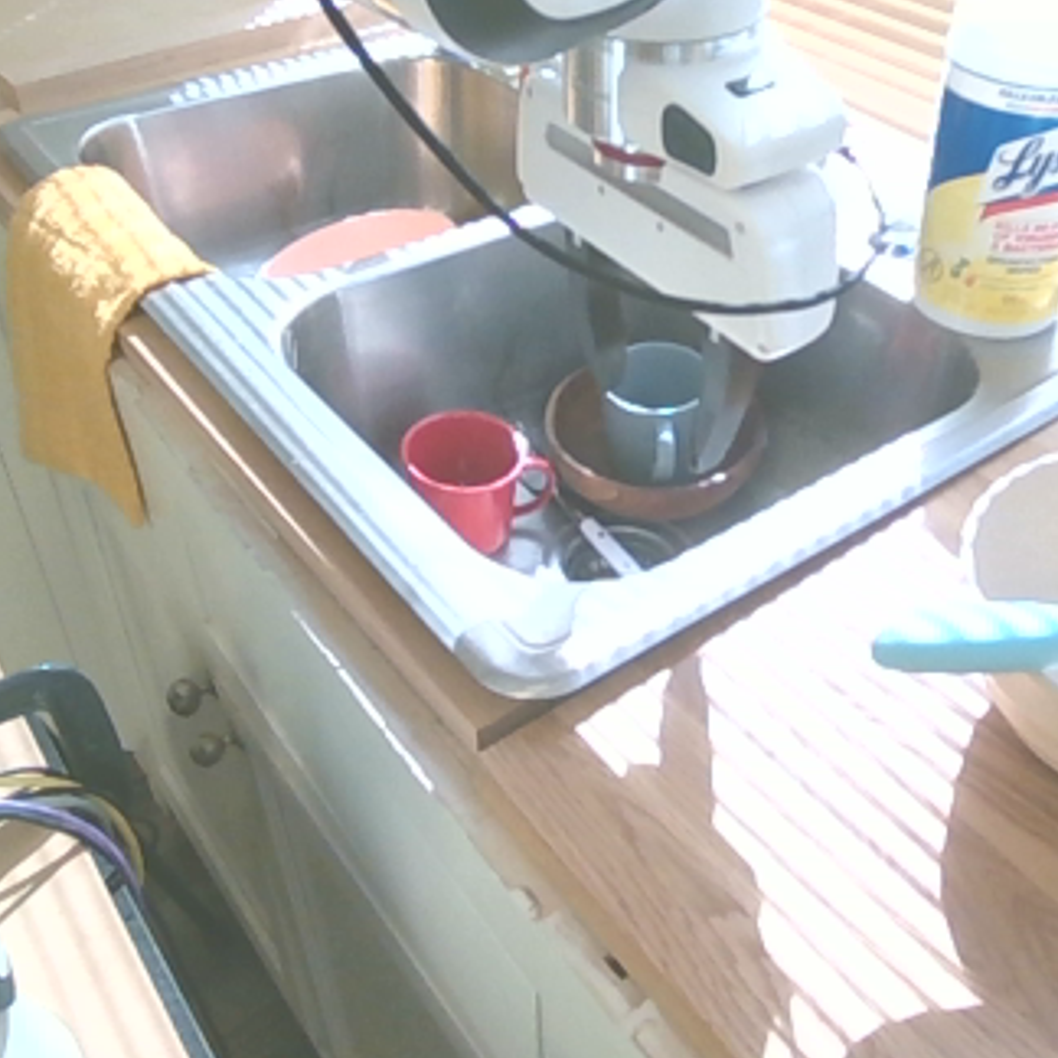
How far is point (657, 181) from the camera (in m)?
0.564
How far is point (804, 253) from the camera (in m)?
0.519
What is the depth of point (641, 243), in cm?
58.9
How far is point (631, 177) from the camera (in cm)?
58.1
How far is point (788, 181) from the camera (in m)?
0.514
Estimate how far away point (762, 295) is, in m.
0.520
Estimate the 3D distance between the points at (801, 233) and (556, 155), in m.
0.160
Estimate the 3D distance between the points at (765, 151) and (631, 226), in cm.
11.0
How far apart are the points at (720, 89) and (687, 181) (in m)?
0.039
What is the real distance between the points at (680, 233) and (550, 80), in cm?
10.9
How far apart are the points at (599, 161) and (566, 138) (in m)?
0.028
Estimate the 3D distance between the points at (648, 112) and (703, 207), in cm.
5.0
